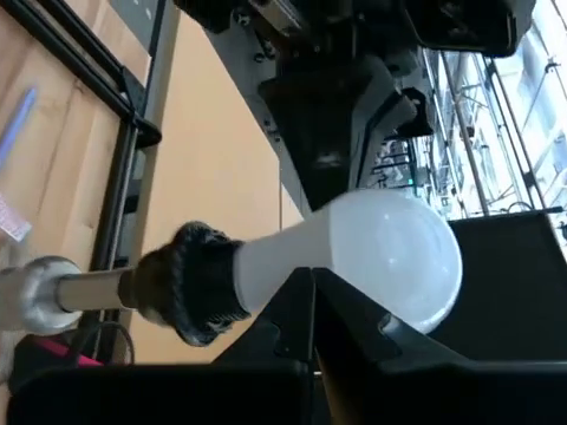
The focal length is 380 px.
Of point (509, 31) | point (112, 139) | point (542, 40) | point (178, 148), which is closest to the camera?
point (509, 31)

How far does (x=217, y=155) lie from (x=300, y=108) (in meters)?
0.801

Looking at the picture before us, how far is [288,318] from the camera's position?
7.2cm

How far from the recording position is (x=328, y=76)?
166mm

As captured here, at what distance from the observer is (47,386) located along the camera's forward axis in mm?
33

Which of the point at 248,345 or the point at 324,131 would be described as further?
the point at 324,131

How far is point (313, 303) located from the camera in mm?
84

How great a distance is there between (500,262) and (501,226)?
133 mm

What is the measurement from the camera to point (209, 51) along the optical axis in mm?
1002

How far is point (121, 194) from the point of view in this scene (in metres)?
0.586

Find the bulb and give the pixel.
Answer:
(371, 253)

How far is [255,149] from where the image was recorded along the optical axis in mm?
1236

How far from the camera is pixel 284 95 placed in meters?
0.178

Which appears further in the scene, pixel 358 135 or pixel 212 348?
pixel 212 348

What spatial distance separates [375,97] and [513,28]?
0.204ft

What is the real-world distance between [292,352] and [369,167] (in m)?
0.144

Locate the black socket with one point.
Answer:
(194, 283)

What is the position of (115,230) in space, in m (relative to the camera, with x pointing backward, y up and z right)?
(-0.561, -0.027, -0.252)

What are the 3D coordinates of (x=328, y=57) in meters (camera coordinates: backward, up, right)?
(-0.167, 0.068, 0.020)
